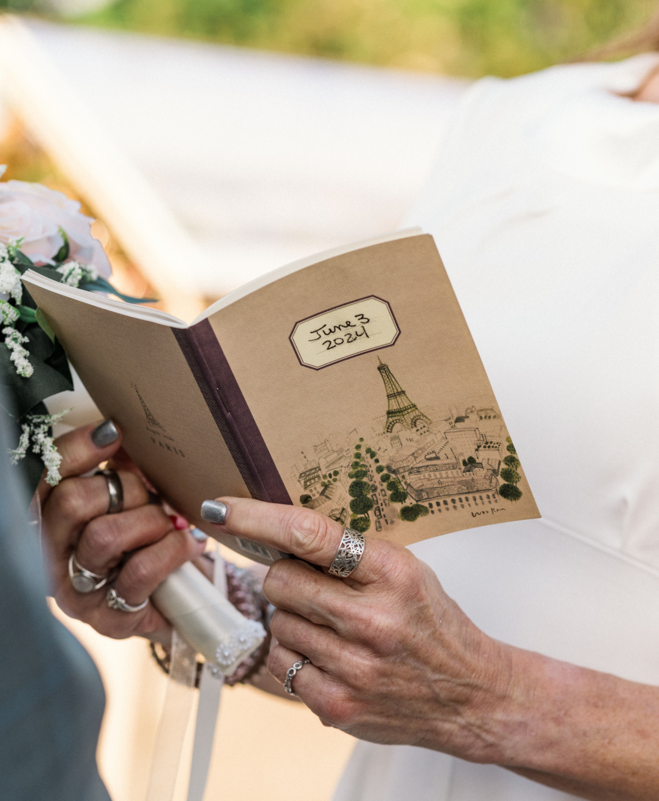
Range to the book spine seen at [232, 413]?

0.436 m

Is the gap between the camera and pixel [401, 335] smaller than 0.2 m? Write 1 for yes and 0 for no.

0

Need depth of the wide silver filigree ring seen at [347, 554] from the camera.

0.444 m

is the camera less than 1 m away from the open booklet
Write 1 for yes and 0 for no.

1

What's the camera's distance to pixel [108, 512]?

0.546 m

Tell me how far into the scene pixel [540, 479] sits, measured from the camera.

0.547 m

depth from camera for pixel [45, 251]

0.522 m

